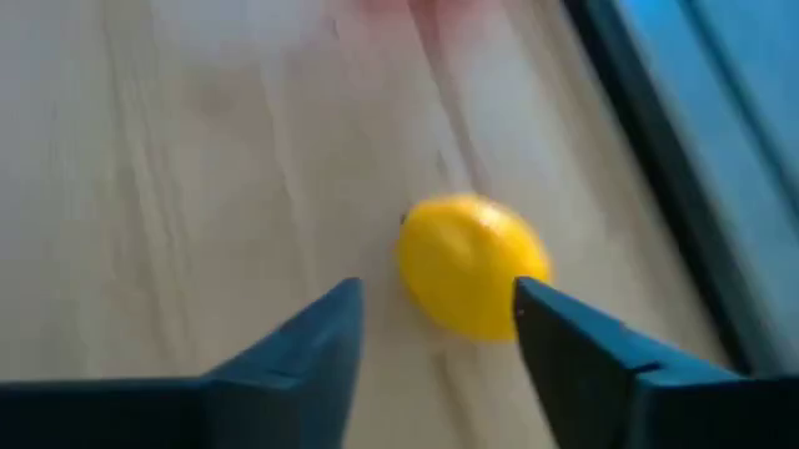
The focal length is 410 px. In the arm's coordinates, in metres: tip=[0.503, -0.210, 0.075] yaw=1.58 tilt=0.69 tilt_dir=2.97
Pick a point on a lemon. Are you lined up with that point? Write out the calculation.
Lemon: pixel (473, 265)
Where the gripper would land, going straight down: (406, 319)
Error right in the image: about 0.020 m
Error up in the image: about 0.018 m
Image right, in the arm's axes = (cos(yaw), sin(yaw)) = (cos(1.58), sin(1.58)) = (-0.009, 1.000)
Image up, in the arm's axes = (-sin(yaw), cos(yaw)) = (-1.000, -0.009)
Move = error right * image right + error up * image up = 0.020 * (-0.009, 1.000) + 0.018 * (-1.000, -0.009) = (-0.018, 0.020) m
Target = tip + move = (0.503, -0.210) + (-0.018, 0.020) = (0.485, -0.190) m
Distance to move = sqrt((-0.018)^2 + 0.020^2) = 0.027 m
Lined up (within 0.02 m)? 0.027 >= 0.02, so no
